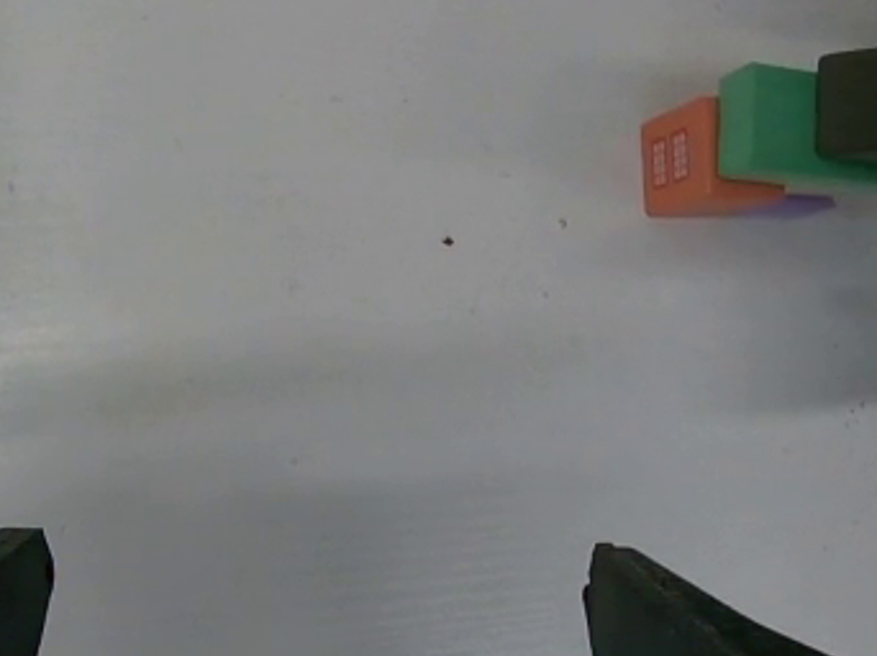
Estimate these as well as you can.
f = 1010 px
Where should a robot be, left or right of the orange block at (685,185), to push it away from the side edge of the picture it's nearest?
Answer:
Right
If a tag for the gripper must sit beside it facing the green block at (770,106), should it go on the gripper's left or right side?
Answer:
Right
